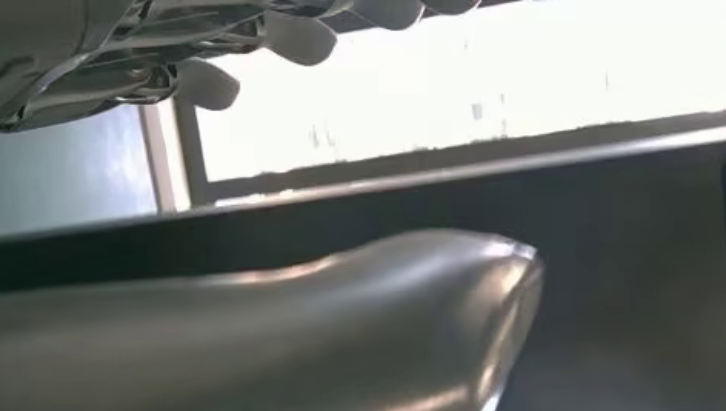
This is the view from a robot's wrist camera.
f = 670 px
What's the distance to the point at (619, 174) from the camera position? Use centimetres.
27.1
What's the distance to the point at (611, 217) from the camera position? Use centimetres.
27.3
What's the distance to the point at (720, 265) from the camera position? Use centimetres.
27.0
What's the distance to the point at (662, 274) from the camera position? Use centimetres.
27.3
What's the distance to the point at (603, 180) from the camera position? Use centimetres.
27.2
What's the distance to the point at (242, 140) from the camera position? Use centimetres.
190.9
